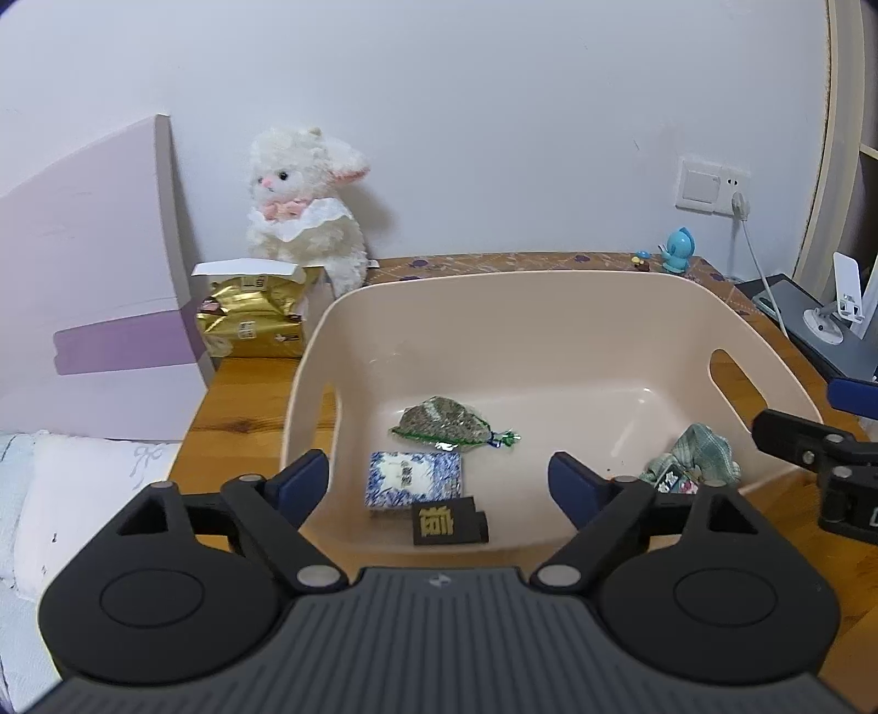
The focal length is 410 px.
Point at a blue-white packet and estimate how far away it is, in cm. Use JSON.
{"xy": [415, 478], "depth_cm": 26.8}
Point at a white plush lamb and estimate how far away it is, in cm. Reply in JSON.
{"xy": [305, 219], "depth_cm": 42.5}
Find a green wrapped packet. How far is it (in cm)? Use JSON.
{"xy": [444, 423], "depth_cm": 30.4}
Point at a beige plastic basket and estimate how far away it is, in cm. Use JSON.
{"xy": [549, 307], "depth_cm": 30.8}
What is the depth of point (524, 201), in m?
0.562
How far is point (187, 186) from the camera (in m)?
0.495
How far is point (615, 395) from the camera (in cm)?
34.7
